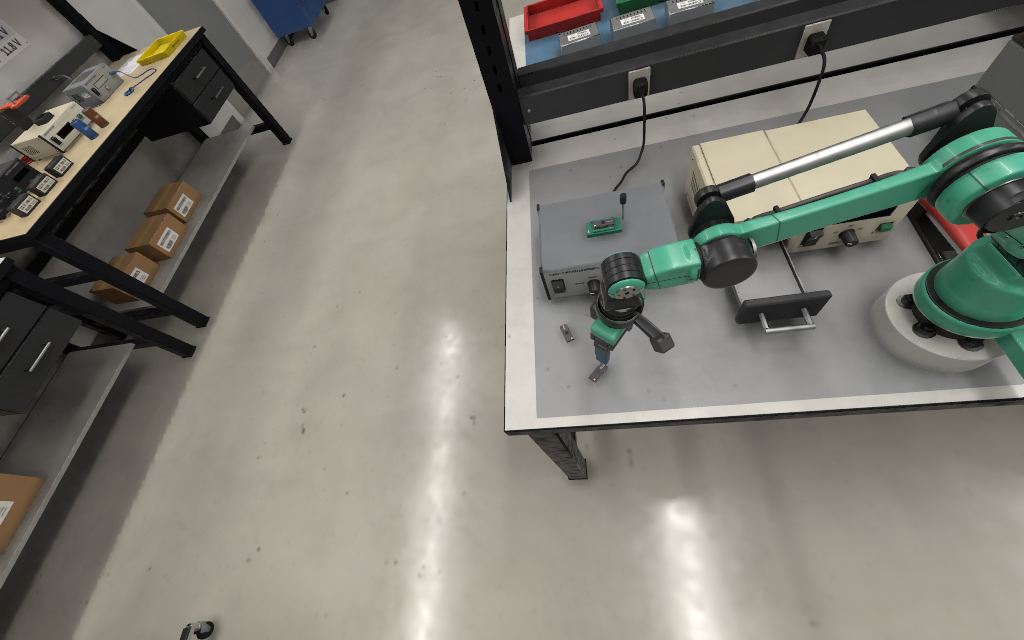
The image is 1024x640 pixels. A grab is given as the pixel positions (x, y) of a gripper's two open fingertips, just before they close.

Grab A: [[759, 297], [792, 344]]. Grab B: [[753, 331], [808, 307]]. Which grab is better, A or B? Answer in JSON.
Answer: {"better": "A", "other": "finger_hits_object"}

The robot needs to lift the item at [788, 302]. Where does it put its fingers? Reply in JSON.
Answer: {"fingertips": [[768, 295], [794, 344]]}

